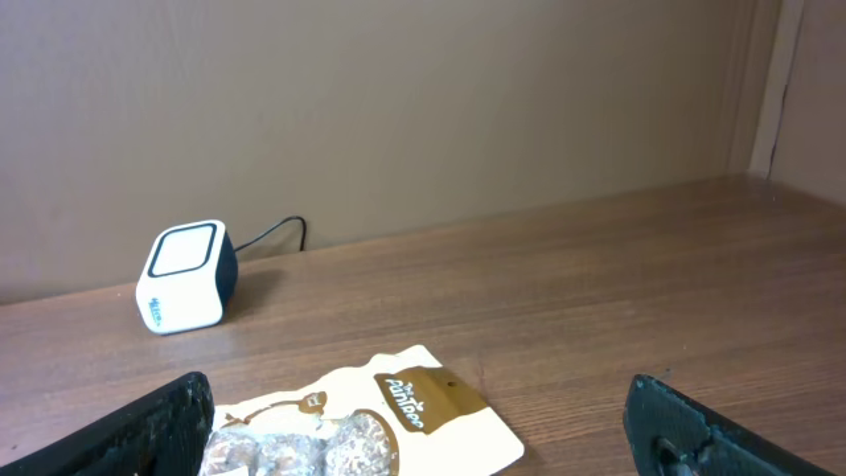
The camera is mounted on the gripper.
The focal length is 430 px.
What's the distance between the gripper's fingertips and the white packet? Measure in cm. Roughly is fine.
Answer: 22 centimeters
